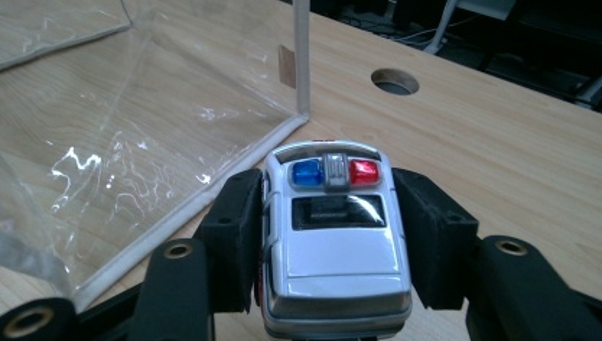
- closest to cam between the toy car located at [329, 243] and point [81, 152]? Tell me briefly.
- The toy car located at [329, 243] sits closer.
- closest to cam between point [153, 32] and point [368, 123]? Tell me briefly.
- Point [368, 123] sits closer.
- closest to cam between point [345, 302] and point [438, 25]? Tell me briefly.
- Point [345, 302] sits closer.
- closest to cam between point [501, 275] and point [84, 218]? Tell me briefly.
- Point [501, 275] sits closer.
